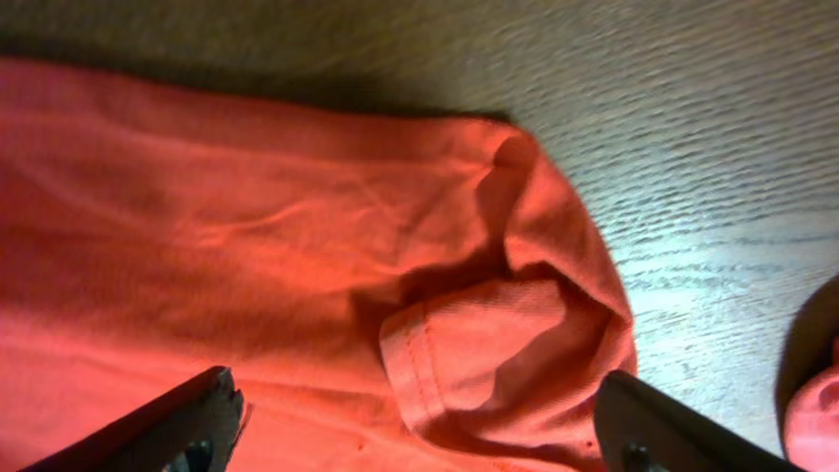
- the coral cloth at (x=357, y=256) lateral position vs fingertips (m): left: 0.018
- the sleeve at (x=502, y=352) camera depth (m): 0.132
- the coral cloth at (x=357, y=256) along-axis offset from fingertips (m): 0.044
- the sleeve at (x=502, y=352) side relative to gripper (left/right): right
